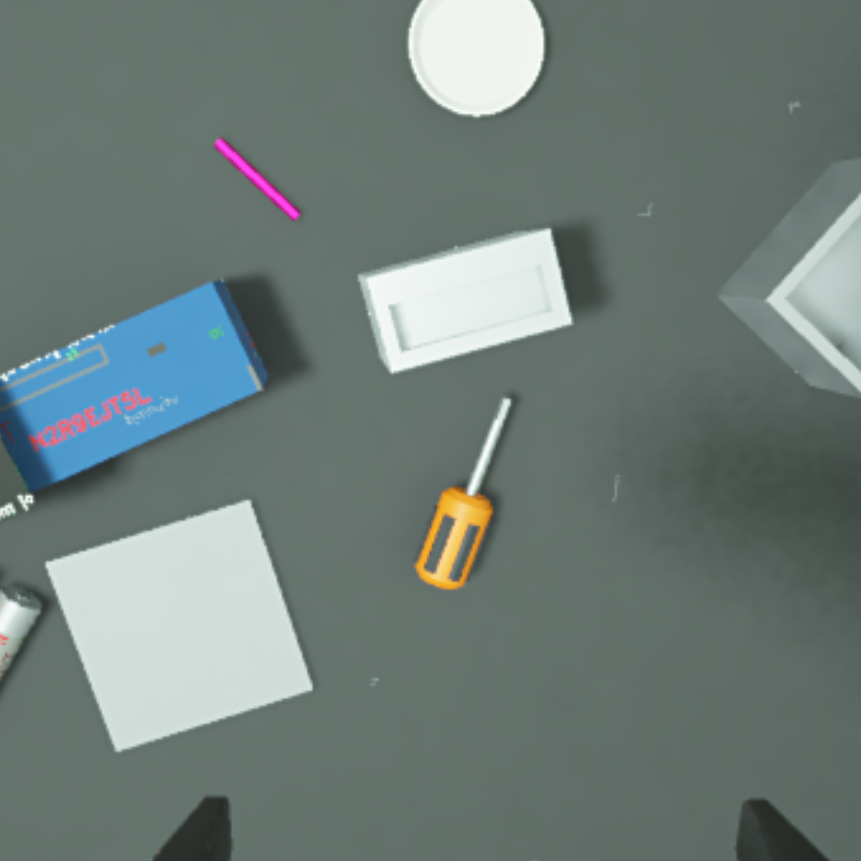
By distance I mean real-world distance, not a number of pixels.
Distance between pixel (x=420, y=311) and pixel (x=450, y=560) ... 11 centimetres
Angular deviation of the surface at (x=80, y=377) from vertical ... 90°
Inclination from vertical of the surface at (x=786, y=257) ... 1°
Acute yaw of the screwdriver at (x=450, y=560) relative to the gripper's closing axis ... 70°
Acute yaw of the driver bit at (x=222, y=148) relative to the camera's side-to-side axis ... 43°
